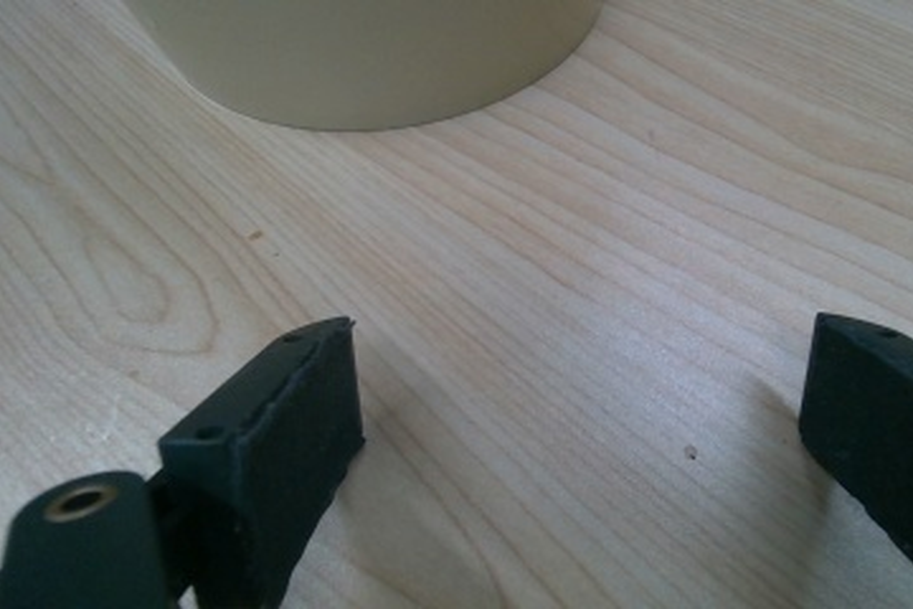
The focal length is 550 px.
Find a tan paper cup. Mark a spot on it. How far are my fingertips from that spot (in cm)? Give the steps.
Where the fingertips would meet: pixel (575, 336), depth: about 11.2 cm
Tan paper cup: pixel (318, 64), depth: about 12.0 cm
Ahead = object depth - fingertip depth = 12.0 - 11.2 = 0.8 cm
Right of the fingertips: about -5.5 cm
Down from the fingertips: about -5.9 cm
Distance = sqrt(ahead^2 + right^2 + down^2) = sqrt(0.8^2 + (-5.5)^2 + (-5.9)^2) = 8.1 cm
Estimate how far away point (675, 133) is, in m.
0.137
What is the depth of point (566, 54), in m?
0.149
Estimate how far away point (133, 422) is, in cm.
10.2
